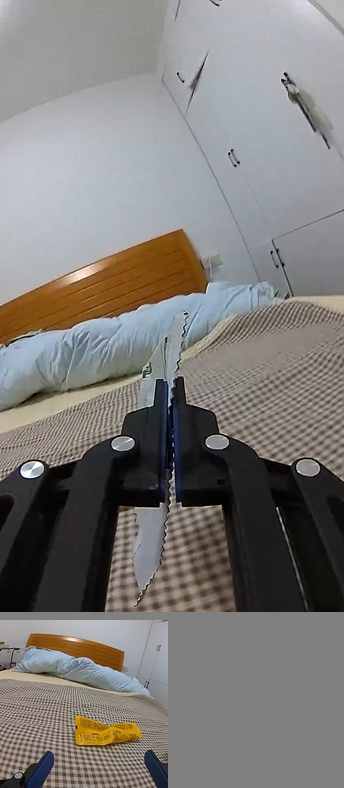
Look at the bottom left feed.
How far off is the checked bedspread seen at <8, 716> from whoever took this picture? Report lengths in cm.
That's 28.7 cm.

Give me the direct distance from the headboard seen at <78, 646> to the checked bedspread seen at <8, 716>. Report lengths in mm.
1834 mm

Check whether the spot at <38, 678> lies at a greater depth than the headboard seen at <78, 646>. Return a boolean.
false

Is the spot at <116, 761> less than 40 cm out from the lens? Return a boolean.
true

